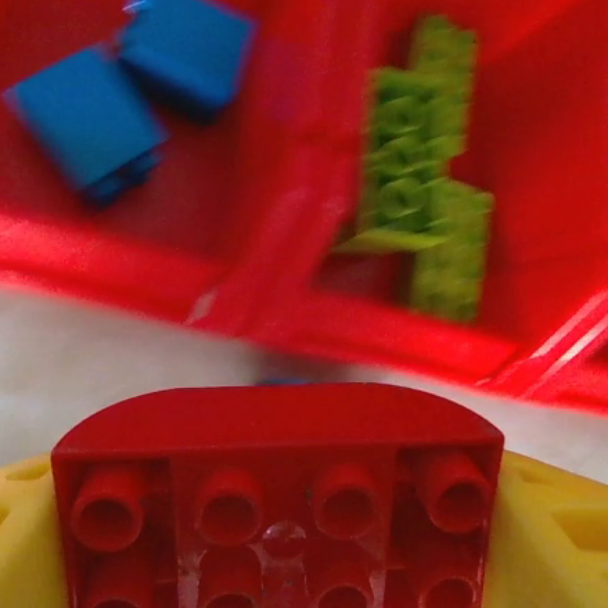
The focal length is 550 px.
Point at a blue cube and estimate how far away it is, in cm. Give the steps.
Pixel: (183, 43)
Opposite edges: (131, 22), (241, 78)
Span in the image = √((241 - 131)² + (78 - 22)²) = 123 px
Physical span ≈ 4.2 cm
Distance = focal length · physical span / span in the image = 550 · 4.2 / 123 = 18.8 cm
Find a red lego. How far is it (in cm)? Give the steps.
Pixel: (326, 496)
Opposite edges: (57, 495), (493, 495)
Span in the image = 493 - 57 = 436 px
Physical span ≈ 5.9 cm
Distance = focal length · physical span / span in the image = 550 · 5.9 / 436 = 7.4 cm
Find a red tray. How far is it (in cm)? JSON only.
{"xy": [598, 101], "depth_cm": 20.9}
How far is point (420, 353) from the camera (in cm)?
20.5
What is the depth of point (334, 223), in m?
0.156
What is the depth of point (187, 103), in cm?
20.5
